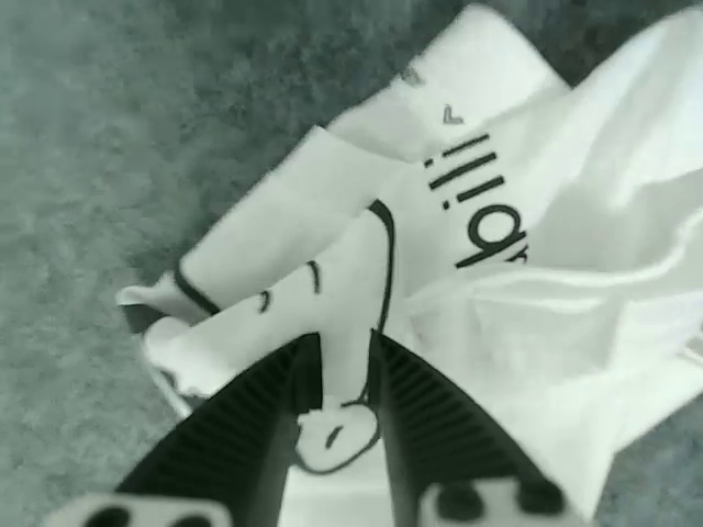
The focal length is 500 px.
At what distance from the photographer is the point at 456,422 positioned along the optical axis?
97 millimetres

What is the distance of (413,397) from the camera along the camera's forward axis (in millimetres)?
106

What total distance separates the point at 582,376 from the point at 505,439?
0.06 metres

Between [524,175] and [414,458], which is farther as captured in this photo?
[524,175]

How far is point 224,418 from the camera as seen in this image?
0.328 ft

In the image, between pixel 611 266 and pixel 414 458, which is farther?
pixel 611 266

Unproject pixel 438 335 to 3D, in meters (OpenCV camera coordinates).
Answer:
(0.028, 0.022, 0.147)

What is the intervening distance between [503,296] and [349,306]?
1.69 inches

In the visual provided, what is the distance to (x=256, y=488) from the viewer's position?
0.282ft

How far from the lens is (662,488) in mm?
169

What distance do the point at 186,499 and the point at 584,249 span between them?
0.369ft

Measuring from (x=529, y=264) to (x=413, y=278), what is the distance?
0.104 feet

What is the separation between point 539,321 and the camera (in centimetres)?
14.0

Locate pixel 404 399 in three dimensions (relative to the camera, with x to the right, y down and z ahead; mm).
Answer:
(13, 30, 106)

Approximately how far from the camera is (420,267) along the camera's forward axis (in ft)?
0.46

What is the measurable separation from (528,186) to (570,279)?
0.03 metres

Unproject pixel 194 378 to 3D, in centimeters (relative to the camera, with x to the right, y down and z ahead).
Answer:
(-4.2, 3.3, 14.1)

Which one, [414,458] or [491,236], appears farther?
[491,236]

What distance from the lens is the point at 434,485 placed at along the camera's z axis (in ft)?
0.27

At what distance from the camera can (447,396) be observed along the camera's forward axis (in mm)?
106

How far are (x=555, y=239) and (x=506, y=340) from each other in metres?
0.03
